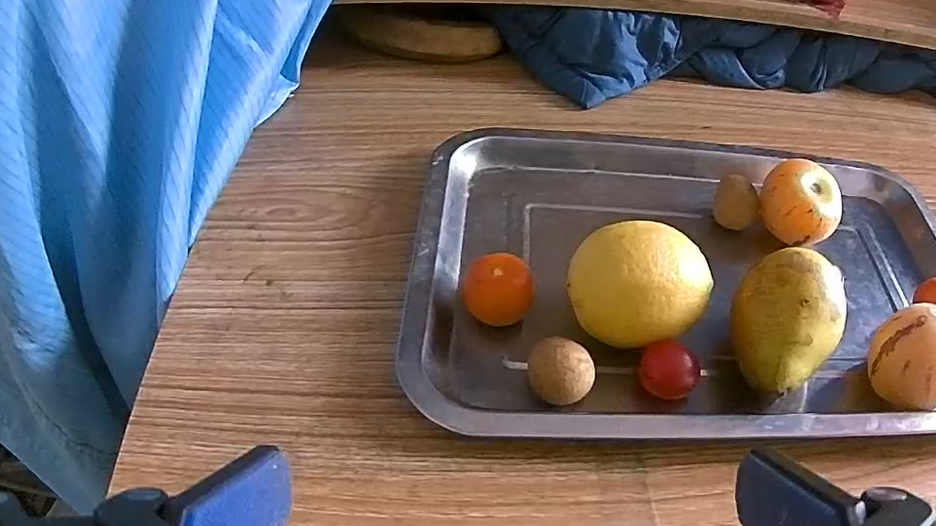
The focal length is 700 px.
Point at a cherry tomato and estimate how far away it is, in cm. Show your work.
Location: (666, 368)
Endpoints: (645, 348), (689, 392)
Size in pixels = √((689 − 645)² + (392 − 348)²) = 62 px
True size ≈ 2.8 cm
Distance from the camera = focal length × true size / size in pixels = 700 × 2.8 / 62 = 31.6 cm
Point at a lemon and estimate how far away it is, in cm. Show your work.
Location: (640, 282)
Endpoints: (571, 301), (706, 261)
Size in pixels = √((706 − 571)² + (301 − 261)²) = 141 px
True size ≈ 6.4 cm
Distance from the camera = focal length × true size / size in pixels = 700 × 6.4 / 141 = 31.8 cm
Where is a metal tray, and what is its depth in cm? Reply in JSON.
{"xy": [525, 193], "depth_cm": 39.2}
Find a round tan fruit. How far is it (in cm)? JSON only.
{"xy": [918, 351], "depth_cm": 28.8}
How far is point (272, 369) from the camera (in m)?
0.306
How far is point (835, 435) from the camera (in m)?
0.283
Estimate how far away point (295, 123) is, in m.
0.427
